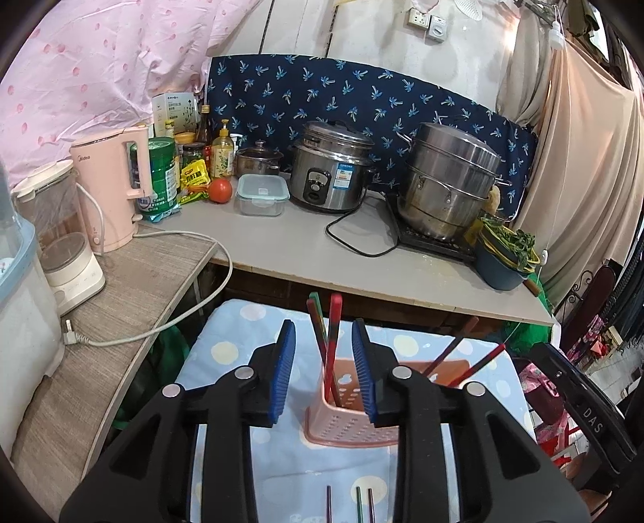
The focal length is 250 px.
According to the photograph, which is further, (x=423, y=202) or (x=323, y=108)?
(x=323, y=108)

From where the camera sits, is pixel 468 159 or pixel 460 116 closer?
pixel 468 159

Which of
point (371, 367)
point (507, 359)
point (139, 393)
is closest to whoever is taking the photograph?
point (371, 367)

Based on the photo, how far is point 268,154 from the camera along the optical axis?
32.90 inches

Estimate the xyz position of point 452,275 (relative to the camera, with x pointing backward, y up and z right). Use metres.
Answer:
(-0.636, -0.041, 0.370)

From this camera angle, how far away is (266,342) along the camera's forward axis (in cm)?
40.4

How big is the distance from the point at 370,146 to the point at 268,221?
1.267 feet

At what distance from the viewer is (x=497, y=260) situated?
1.917 ft

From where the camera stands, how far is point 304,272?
518mm

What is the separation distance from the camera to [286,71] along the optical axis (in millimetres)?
728

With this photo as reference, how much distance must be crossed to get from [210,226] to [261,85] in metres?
0.630

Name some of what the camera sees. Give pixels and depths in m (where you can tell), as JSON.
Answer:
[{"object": "pink perforated basket", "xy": [342, 423], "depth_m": 0.217}, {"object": "trailing cable", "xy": [169, 322]}, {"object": "blue dotted cloth", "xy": [226, 354], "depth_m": 0.365}, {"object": "steel steamer", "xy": [447, 181], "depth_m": 0.575}, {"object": "red chopstick", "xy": [333, 342]}, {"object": "rice cooker", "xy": [330, 169], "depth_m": 0.668}]

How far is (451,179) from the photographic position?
56.8 centimetres

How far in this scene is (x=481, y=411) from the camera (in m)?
0.052

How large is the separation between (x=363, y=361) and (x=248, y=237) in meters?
0.535

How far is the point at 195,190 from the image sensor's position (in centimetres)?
66.0

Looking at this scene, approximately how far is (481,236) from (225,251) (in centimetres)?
71.8

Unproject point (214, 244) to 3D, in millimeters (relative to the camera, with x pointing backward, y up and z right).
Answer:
(-487, 35, -228)
